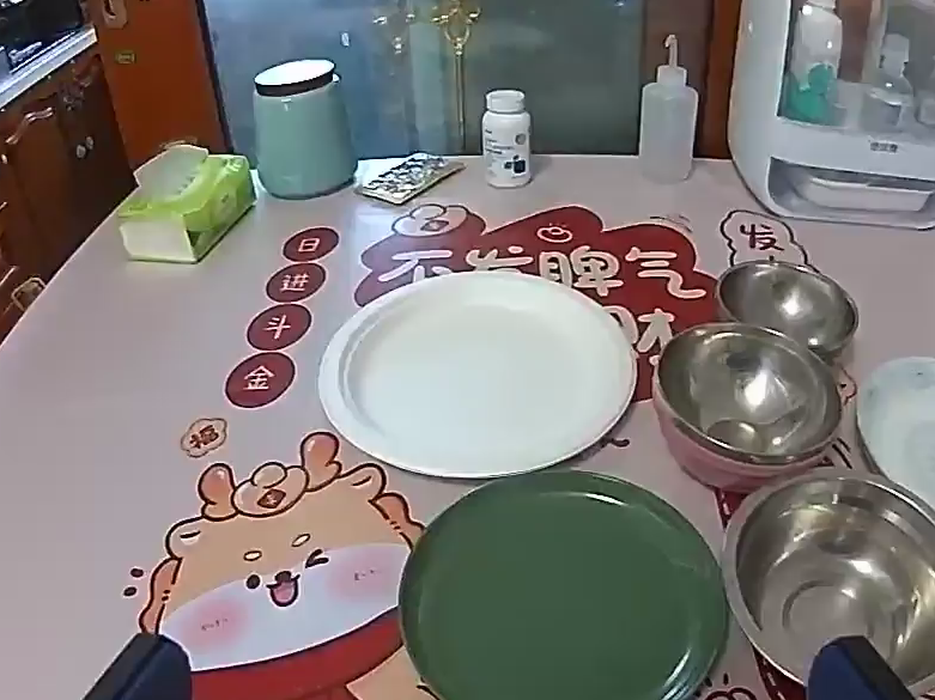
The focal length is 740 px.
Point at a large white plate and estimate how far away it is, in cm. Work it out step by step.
Pixel: (477, 373)
Opposite edges: (319, 401), (632, 349)
Apparent size = √((632 − 319)² + (401 − 349)²) = 317 px
Real size ≈ 23.0 cm
Distance from the camera = focal length × real size ÷ apparent size = 740 × 23.0 ÷ 317 = 53.7 cm
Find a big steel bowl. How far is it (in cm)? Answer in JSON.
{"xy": [851, 576], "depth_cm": 40.0}
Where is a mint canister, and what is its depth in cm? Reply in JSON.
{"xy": [303, 127], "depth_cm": 71.7}
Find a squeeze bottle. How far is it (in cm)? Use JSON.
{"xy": [668, 115], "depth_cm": 71.7}
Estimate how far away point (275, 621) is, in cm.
40.1
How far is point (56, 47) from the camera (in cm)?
160.6
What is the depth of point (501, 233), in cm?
69.4
